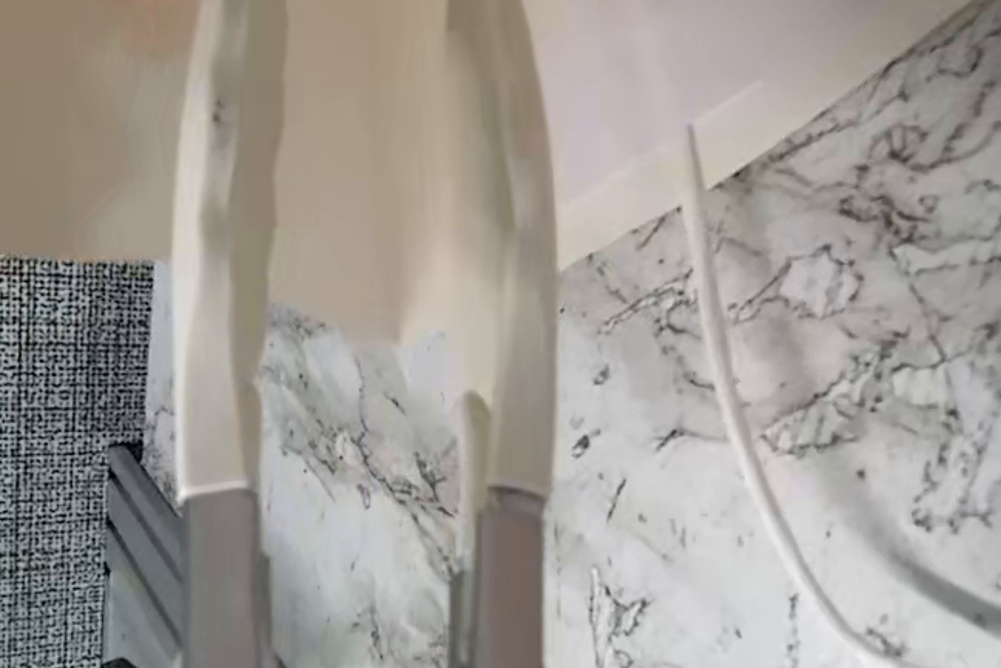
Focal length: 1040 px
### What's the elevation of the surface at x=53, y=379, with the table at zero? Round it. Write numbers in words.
Three centimetres.

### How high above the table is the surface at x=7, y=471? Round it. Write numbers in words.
Six centimetres.

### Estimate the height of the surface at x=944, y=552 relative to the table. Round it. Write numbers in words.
Zero centimetres.

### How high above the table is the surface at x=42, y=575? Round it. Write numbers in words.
Four centimetres.

